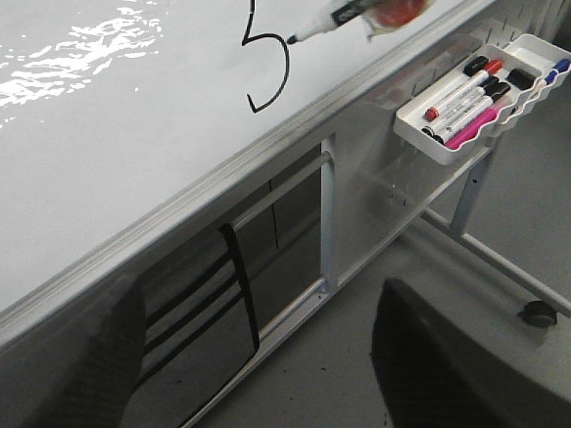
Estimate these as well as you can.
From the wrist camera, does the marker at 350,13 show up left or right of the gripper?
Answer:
right
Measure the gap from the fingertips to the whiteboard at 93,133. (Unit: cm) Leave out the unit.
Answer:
22.0
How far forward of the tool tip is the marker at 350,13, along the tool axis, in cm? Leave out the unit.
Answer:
16.8
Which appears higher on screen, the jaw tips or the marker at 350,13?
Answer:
the marker at 350,13
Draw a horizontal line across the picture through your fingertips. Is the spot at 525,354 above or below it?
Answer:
below
